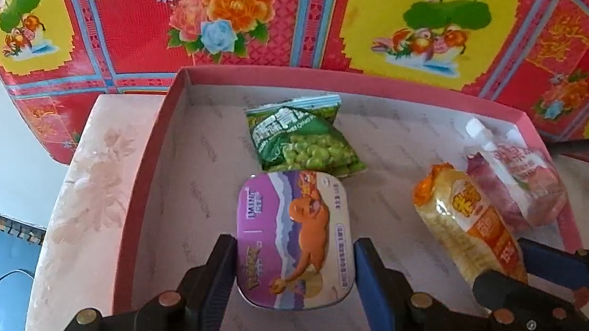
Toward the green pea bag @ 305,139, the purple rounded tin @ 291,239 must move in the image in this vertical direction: up.
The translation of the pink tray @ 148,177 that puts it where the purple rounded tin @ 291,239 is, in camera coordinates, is 0.070 m to the right, 0.023 m down and 0.018 m back.
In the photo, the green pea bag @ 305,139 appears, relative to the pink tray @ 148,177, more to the right.
